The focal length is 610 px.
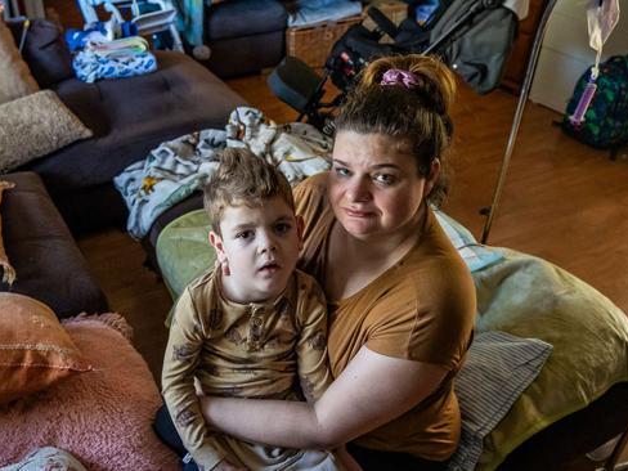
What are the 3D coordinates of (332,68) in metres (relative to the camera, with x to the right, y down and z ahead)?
(0.09, -0.82, 3.03)

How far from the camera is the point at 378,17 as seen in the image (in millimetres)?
3133

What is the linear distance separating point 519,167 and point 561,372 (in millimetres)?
2047

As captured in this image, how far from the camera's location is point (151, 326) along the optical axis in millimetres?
2180

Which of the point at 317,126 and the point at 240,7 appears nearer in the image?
the point at 317,126

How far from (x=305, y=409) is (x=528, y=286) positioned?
0.87 metres

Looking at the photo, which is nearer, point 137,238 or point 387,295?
point 387,295

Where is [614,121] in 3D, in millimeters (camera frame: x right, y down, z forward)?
(1638, -622, 3409)

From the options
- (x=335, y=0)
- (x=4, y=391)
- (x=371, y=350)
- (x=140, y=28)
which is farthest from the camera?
(x=335, y=0)

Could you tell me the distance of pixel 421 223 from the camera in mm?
1066

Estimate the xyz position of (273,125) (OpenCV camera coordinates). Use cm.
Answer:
(-16, -44, 244)

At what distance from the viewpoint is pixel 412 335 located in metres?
0.96

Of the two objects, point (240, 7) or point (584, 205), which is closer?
point (584, 205)

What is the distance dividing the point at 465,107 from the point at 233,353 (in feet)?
10.5

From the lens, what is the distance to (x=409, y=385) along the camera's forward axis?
0.98 meters

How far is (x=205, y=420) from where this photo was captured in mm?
1087

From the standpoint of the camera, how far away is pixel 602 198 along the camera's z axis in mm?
3090

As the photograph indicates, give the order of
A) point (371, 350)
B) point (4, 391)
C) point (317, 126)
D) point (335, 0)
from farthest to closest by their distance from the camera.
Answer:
1. point (335, 0)
2. point (317, 126)
3. point (4, 391)
4. point (371, 350)

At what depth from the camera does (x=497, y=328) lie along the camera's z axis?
5.15 ft

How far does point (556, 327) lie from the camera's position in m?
1.55

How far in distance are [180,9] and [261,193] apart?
3226 millimetres

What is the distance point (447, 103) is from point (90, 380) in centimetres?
96

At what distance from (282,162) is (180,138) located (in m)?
0.50
